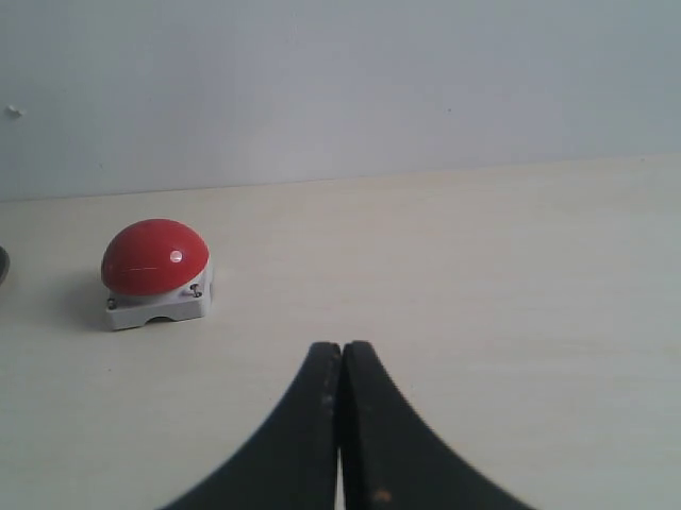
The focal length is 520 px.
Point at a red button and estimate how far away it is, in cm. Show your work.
Pixel: (155, 258)
Edge pixels: (148, 219), (163, 318)
Apparent span = sqrt((163 - 148)**2 + (318 - 219)**2) = 100 px
Actual span ~ 8.7 cm
Depth = focal length * actual span / apparent span = 520 * 8.7 / 100 = 45.2 cm
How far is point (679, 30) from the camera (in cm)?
57.0
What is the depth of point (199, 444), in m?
0.346
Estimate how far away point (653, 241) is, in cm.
48.9
